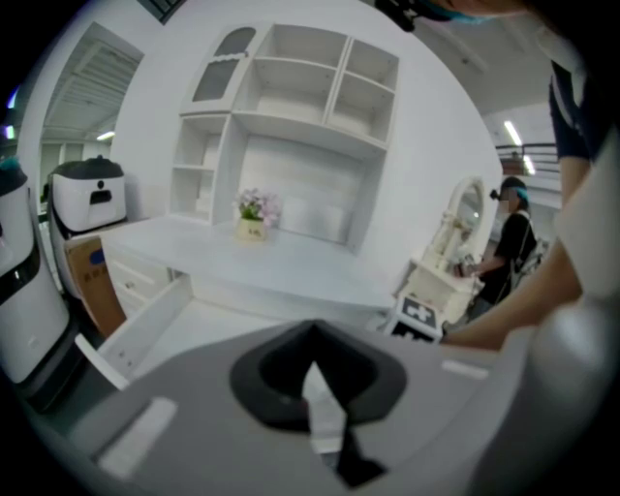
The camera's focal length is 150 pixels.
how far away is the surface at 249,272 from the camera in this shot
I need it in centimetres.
33.2 centimetres.
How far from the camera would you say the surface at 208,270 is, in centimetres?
29.1 centimetres.
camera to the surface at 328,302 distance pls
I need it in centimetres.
31.1 centimetres.
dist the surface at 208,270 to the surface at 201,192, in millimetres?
741 millimetres.
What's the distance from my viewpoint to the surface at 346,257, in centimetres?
63.1 centimetres.
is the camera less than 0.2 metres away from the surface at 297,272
No.
